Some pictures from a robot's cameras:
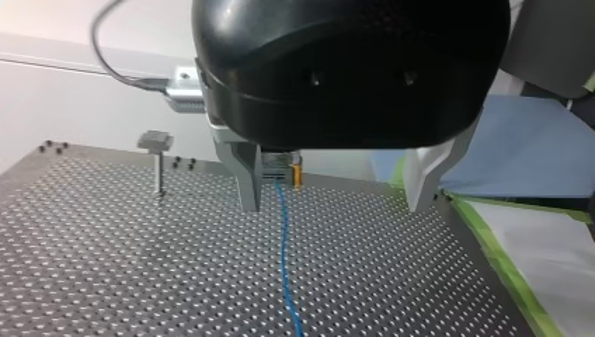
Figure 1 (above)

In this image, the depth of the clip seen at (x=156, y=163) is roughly 0.686 m.
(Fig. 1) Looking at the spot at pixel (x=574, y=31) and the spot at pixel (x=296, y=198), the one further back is the spot at pixel (x=574, y=31).
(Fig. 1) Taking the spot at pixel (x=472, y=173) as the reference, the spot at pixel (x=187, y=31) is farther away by 0.336 m.
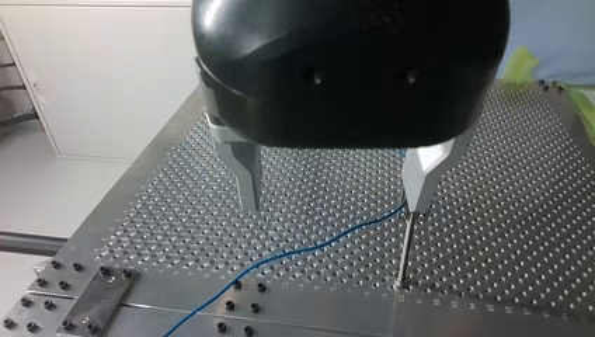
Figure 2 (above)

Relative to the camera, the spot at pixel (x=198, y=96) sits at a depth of 0.957 m.
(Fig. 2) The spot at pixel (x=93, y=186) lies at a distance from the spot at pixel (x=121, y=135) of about 0.247 m.
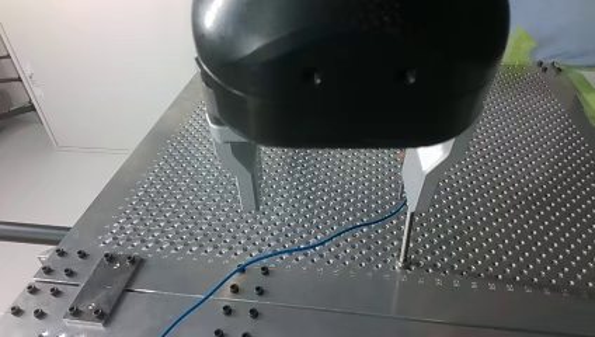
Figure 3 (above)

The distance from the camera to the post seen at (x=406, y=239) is 0.500 m.
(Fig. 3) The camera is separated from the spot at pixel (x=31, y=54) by 1.693 m.
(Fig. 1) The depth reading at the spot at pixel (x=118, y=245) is 0.584 m.
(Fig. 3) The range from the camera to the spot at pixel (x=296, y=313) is 0.476 m.
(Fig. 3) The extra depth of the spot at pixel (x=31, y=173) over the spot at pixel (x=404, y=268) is 1.354 m.
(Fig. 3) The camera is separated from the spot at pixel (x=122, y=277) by 0.519 m.
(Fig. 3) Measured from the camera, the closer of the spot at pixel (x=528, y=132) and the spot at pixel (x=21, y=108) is the spot at pixel (x=528, y=132).
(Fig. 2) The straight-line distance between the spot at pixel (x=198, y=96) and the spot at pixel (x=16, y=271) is 1.099 m.
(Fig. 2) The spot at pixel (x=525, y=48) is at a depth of 0.985 m.
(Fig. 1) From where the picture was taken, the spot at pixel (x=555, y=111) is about 1.252 m away.
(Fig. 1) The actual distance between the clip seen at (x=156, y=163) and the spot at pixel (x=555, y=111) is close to 1.139 m.
